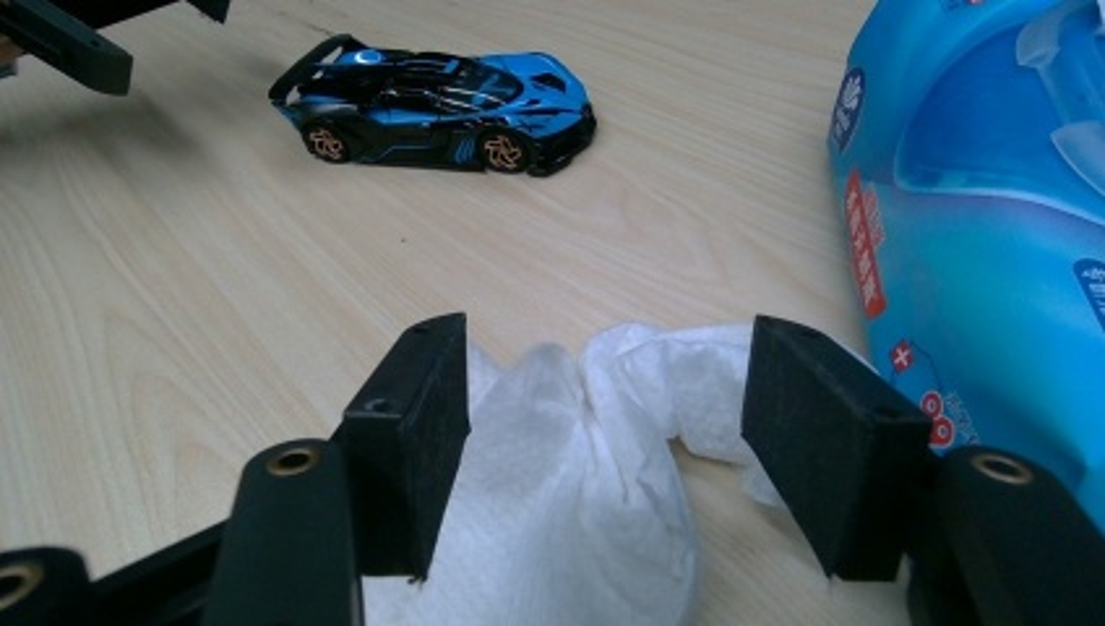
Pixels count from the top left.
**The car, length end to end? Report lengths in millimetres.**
153 millimeters.

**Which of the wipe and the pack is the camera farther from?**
The wipe.

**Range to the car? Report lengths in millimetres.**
254 millimeters.

